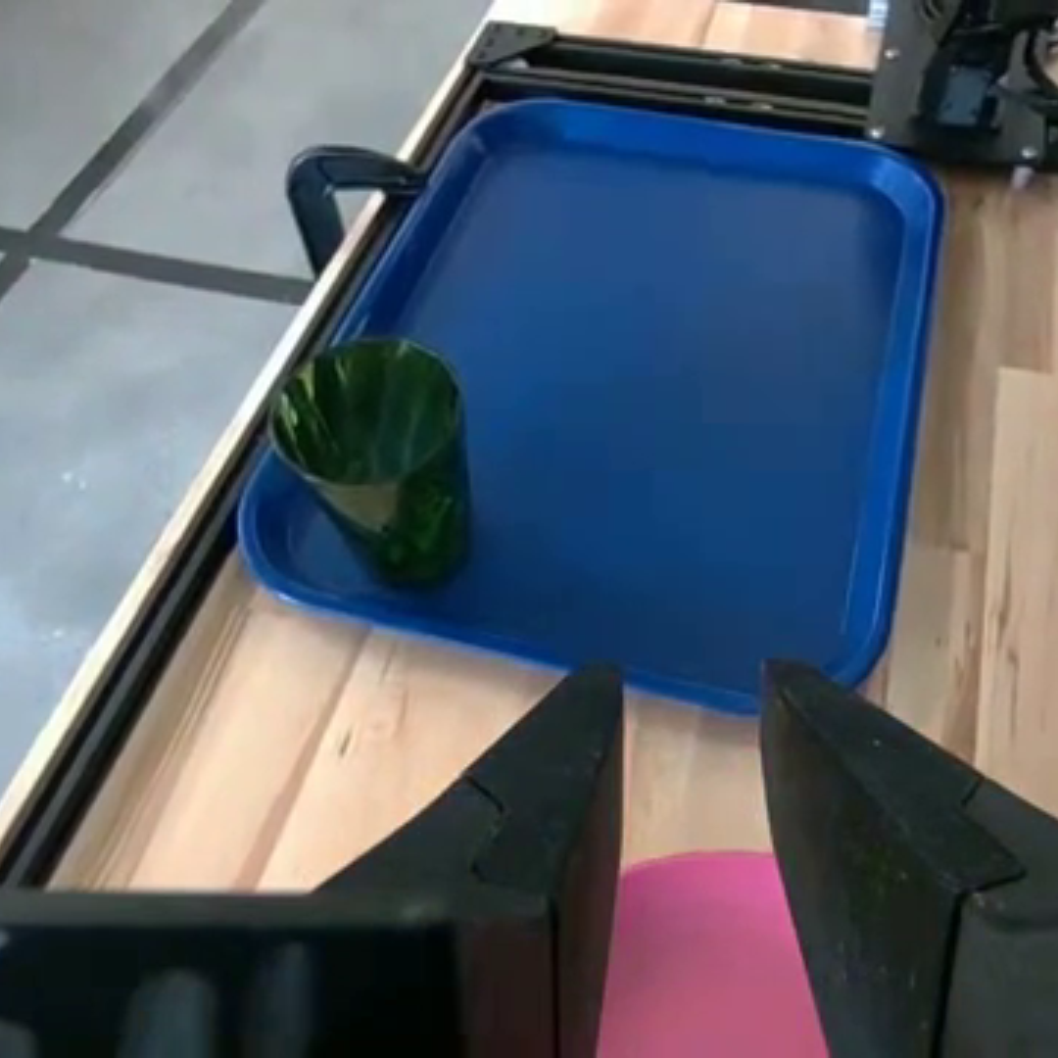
the green cup at (368, 407) span across: 81 millimeters
front-most of the handle at (330, 171), the green cup at (368, 407): the green cup
the green cup at (368, 407) len: 116 millimeters
Euclidean distance the handle at (330, 171) to the green cup at (368, 407): 280 millimeters
